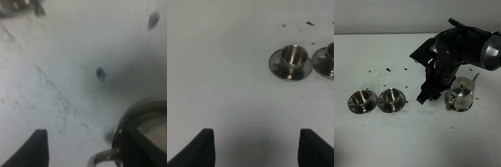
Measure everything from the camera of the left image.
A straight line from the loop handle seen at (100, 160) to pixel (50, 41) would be 13.6 cm long.
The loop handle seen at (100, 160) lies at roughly 22.7 cm from the camera.
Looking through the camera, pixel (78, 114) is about 22.0 cm away.
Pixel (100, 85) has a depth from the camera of 21.5 cm.
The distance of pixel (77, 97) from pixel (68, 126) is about 3.3 cm.
